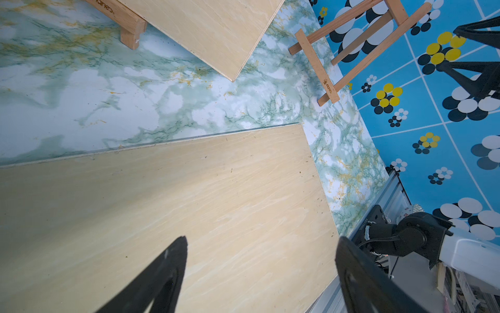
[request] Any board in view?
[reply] yes
